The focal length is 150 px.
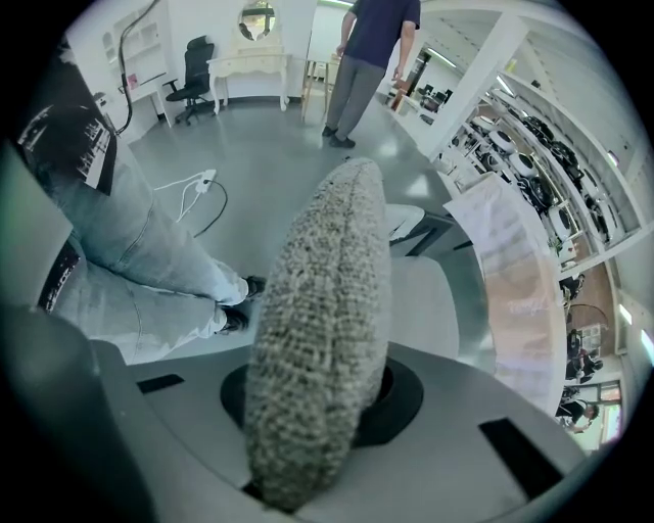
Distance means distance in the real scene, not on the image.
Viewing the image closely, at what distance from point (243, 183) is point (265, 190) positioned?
0.193m

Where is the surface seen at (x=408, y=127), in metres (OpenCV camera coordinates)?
(1.538, -2.432, 2.142)

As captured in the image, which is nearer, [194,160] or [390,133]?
[194,160]

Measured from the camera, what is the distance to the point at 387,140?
1.743 meters

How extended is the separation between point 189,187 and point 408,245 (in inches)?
69.89

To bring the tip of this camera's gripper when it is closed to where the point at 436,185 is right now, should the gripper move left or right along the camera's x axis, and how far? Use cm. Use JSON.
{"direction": "right", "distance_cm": 138.3}

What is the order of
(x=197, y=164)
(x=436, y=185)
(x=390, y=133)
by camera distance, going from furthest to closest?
(x=390, y=133) → (x=436, y=185) → (x=197, y=164)

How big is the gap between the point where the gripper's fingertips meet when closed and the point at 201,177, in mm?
1490

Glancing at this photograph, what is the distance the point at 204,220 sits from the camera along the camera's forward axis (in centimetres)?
86.5

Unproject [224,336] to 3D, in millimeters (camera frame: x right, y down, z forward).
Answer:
(-544, 423, 694)

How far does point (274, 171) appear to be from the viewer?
1117 mm

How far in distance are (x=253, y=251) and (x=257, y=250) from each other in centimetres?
1.9

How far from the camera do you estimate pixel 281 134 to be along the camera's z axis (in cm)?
134.3

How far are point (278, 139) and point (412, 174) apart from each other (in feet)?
4.937

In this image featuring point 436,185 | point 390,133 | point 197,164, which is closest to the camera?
point 197,164

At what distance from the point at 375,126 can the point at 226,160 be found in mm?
2172

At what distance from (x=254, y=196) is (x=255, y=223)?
230 mm

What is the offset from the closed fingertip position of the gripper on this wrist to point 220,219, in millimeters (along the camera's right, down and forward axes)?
(-686, -311, 783)

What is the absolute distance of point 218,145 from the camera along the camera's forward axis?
1.142 meters

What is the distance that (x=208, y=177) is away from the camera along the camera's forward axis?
96.5 cm

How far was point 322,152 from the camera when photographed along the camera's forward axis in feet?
4.334

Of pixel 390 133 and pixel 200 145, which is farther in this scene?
pixel 390 133

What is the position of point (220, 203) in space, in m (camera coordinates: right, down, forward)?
(-0.734, -0.381, 0.927)

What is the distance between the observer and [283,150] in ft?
4.057

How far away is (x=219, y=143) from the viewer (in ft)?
3.788

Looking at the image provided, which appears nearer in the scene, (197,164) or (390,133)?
(197,164)
